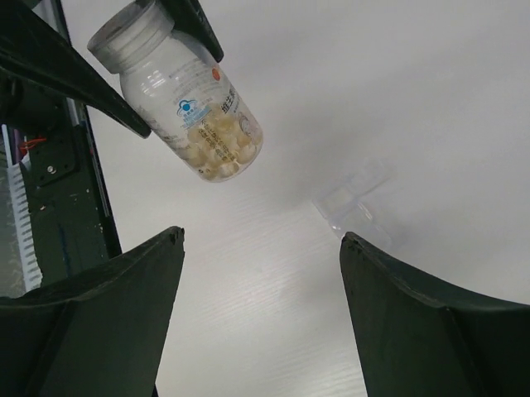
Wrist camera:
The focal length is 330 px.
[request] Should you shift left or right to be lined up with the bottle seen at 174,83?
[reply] Left
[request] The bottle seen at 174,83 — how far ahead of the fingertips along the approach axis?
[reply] 2.1 inches
